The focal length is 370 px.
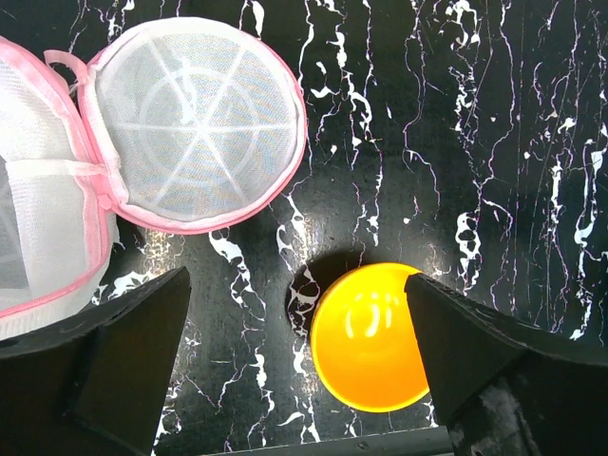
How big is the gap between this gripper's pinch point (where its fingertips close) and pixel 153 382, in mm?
64

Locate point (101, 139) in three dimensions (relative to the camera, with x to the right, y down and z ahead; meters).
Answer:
(-0.141, -0.064, 0.254)

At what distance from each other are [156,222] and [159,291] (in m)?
0.165

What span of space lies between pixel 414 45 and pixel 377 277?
206 mm

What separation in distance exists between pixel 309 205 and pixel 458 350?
0.221m

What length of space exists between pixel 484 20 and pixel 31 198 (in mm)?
387

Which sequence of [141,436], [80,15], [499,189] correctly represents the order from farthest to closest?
1. [499,189]
2. [80,15]
3. [141,436]

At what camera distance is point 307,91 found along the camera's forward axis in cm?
30.6

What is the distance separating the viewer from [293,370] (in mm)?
318

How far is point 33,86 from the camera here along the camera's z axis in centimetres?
22.4

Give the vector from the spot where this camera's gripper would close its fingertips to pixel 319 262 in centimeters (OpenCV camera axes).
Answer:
(1.4, 0.7, 16.8)

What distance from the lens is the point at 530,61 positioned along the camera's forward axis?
34.3 cm

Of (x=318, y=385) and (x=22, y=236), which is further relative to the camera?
(x=318, y=385)

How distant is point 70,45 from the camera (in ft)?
0.894

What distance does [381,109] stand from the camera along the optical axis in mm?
319

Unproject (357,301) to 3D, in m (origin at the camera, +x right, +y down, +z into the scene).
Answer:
(0.042, 0.056, 0.297)

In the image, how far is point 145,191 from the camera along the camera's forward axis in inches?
10.69

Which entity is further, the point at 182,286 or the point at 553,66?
the point at 553,66

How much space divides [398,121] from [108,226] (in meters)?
0.246

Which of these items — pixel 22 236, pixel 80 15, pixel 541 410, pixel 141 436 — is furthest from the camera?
pixel 80 15

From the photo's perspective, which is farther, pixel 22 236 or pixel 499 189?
pixel 499 189

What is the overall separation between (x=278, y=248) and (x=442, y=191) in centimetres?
15.6

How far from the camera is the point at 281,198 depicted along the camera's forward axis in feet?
1.010

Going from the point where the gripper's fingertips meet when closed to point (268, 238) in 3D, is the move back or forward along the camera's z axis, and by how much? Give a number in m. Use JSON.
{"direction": "forward", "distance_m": 0.159}

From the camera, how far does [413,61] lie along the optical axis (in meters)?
0.322

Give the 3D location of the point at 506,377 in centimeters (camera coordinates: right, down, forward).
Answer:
(4.3, 3.1, 7.8)

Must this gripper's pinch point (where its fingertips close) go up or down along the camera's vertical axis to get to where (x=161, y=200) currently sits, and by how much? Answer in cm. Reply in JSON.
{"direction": "up", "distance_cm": 4.2}
